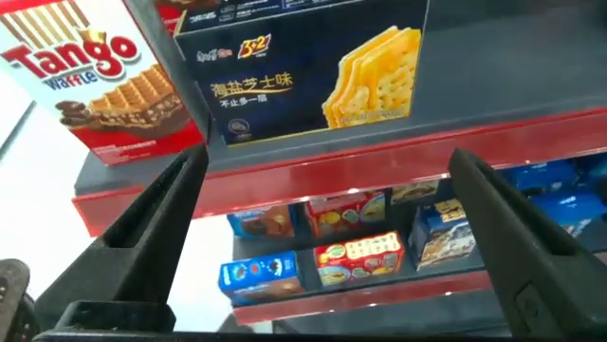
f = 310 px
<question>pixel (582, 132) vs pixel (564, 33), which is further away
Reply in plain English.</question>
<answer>Farther: pixel (564, 33)</answer>
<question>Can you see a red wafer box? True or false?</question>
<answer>True</answer>
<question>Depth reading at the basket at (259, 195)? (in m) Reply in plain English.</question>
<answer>This photo doesn't show any basket.</answer>
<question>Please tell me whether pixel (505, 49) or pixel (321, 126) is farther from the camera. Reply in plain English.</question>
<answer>pixel (505, 49)</answer>
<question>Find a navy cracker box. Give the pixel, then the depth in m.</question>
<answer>(303, 71), 0.175 m</answer>
